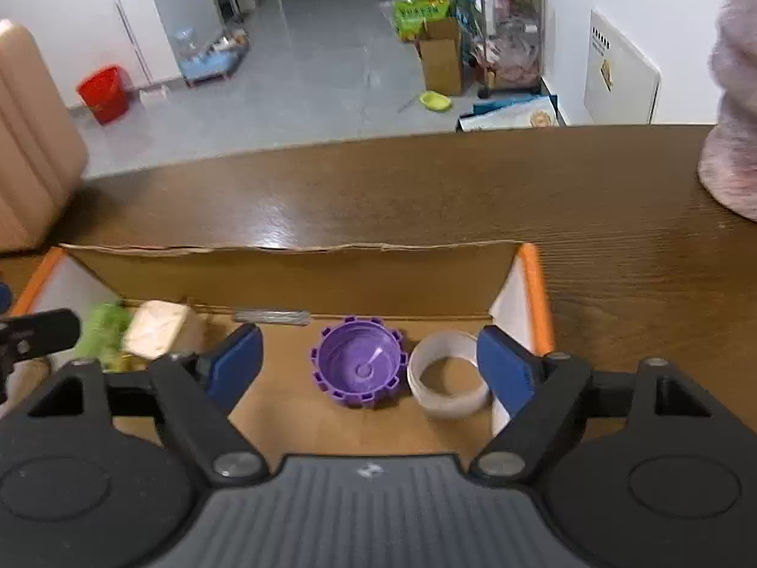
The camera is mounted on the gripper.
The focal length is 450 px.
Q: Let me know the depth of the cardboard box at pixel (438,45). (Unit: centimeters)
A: I'd say 178.6 cm.
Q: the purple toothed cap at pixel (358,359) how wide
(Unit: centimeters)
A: Roughly 5.3 cm.
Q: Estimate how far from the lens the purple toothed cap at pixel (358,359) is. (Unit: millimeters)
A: 243 mm, roughly.
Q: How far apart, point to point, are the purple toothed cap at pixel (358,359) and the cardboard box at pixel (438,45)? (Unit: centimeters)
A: That's roughly 178.2 cm.
